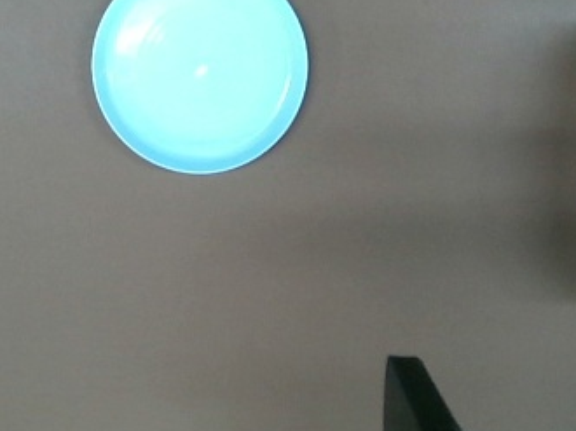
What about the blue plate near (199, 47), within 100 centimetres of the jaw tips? yes
